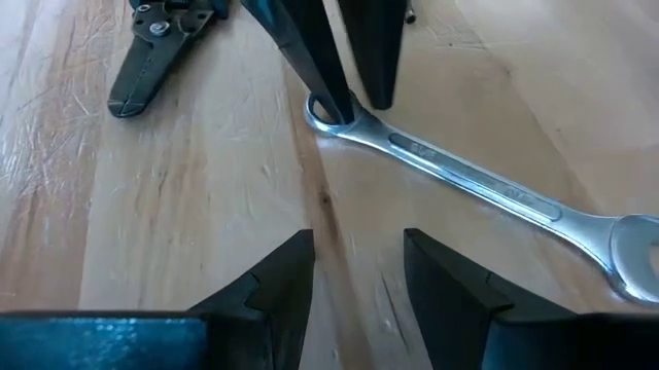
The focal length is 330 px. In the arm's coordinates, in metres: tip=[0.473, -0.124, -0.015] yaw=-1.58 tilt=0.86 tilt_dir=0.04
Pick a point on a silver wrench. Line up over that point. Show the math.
Silver wrench: at (616, 239)
Where the gripper would land: (362, 245)
Error right in the picture ≈ 0.078 m
Error up in the picture ≈ -0.001 m
Picture right, in the arm's axes = (cos(yaw), sin(yaw)) = (cos(-1.58), sin(-1.58)) = (-0.009, -1.000)
Picture up, in the arm's axes = (-sin(yaw), cos(yaw)) = (1.000, -0.009)
Move = error right * picture right + error up * picture up = 0.078 * (-0.009, -1.000) + (-0.001) * (1.000, -0.009) = (-0.002, -0.078) m
New position = tip + move = (0.473, -0.124) + (-0.002, -0.078) = (0.471, -0.202) m
Distance to move = sqrt((-0.002)^2 + (-0.078)^2) = 0.078 m
Lined up to begin with (within 0.02 m)? 0.078 >= 0.02, so no
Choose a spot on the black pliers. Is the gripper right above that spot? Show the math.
Black pliers: at (170, 21)
Where the gripper would land: (362, 245)
Error right in the picture ≈ -0.079 m
Error up in the picture ≈ 0.097 m
Picture right, in the arm's axes = (cos(yaw), sin(yaw)) = (cos(-1.58), sin(-1.58)) = (-0.009, -1.000)
Picture up, in the arm's axes = (-sin(yaw), cos(yaw)) = (1.000, -0.009)
Move = error right * picture right + error up * picture up = -0.079 * (-0.009, -1.000) + 0.097 * (1.000, -0.009) = (0.098, 0.078) m
New position = tip + move = (0.473, -0.124) + (0.098, 0.078) = (0.571, -0.046) m
Distance to move = sqrt(0.098^2 + 0.078^2) = 0.125 m
Lined up (within 0.02 m)? 0.125 >= 0.02, so no
